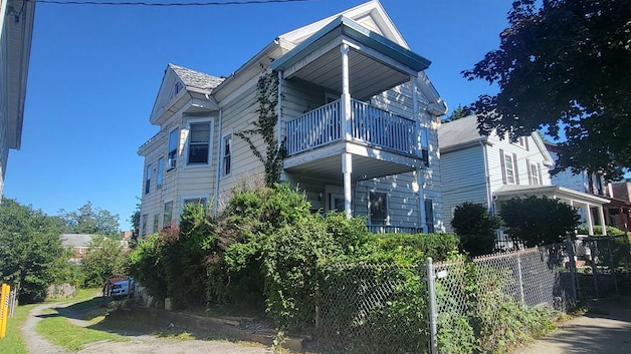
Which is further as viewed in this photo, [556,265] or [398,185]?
[398,185]

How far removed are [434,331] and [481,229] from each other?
9823mm

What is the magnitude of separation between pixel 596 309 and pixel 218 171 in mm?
12496

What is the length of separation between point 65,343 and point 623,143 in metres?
14.8

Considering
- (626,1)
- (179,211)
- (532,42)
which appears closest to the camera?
(626,1)

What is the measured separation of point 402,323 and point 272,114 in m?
8.99

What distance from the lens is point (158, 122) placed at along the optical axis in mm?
19273

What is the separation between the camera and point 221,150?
50.8 feet

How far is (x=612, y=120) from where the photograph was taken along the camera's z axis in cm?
994

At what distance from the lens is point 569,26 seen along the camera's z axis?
8.82 m

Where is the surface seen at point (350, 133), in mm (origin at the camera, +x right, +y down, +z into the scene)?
(947, -1183, 10577)

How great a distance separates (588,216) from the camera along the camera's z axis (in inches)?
943

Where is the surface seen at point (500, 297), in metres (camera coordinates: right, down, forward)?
(2.75, 1.79, 5.73)

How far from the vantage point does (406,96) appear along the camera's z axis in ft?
56.9

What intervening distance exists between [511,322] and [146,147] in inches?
869

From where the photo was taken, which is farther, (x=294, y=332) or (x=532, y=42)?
(x=532, y=42)

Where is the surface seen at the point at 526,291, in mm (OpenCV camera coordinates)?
(3770, 2050, 6922)

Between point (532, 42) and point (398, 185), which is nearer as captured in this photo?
point (532, 42)

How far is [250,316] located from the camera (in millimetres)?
8493

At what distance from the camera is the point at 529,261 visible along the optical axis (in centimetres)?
733

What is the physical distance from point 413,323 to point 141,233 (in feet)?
65.7

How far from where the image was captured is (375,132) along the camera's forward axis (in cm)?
1151

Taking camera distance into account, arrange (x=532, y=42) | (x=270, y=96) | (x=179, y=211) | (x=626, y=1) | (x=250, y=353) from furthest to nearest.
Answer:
(x=179, y=211), (x=270, y=96), (x=532, y=42), (x=626, y=1), (x=250, y=353)
